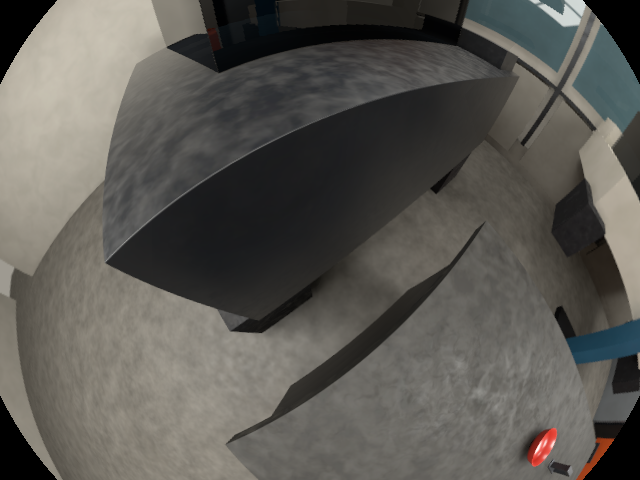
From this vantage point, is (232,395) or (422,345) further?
(232,395)

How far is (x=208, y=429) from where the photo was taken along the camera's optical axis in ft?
2.92

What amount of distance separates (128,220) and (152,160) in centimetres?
10.1

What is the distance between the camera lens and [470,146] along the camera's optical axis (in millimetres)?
1097

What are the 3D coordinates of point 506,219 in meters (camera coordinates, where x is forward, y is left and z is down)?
(1.559, -1.856, -0.204)

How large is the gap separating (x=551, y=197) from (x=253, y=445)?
3.52 meters

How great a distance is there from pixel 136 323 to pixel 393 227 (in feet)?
7.12

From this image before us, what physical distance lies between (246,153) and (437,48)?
97.4 cm

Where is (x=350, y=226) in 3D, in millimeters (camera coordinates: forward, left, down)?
(662, -95, -42)

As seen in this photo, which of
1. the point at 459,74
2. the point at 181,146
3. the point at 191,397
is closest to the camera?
the point at 181,146

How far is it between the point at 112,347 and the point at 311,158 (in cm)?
220.0

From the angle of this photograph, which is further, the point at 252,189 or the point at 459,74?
the point at 459,74

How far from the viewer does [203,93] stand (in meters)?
0.31

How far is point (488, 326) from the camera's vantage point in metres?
0.42

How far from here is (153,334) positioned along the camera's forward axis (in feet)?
3.79

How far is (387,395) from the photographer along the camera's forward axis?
1.232 ft

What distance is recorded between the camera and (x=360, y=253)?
1.43 meters

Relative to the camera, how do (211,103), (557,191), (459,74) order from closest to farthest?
1. (211,103)
2. (459,74)
3. (557,191)

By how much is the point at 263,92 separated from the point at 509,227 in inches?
91.00

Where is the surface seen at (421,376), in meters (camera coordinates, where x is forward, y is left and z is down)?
(0.389, -0.236, 0.317)

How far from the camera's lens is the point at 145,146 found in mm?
248

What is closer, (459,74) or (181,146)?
(181,146)

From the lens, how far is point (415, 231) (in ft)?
4.92
